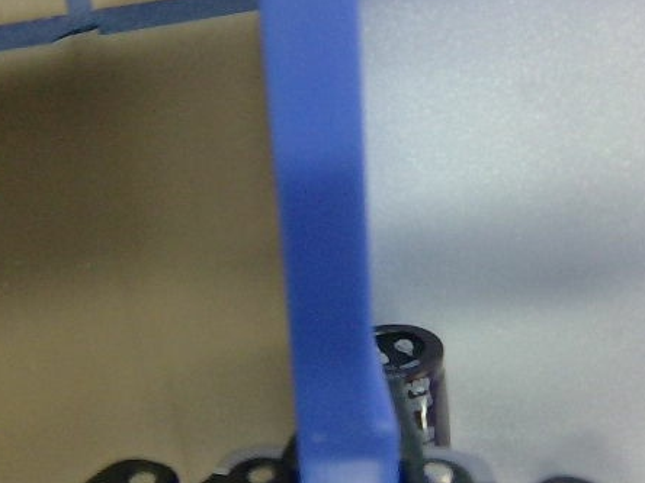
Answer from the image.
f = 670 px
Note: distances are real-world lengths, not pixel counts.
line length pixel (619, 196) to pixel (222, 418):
16.7 centimetres
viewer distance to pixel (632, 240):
24.9 centimetres
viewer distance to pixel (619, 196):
24.3 centimetres
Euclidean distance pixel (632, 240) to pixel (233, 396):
15.8 centimetres
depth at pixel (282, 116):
8.4 centimetres
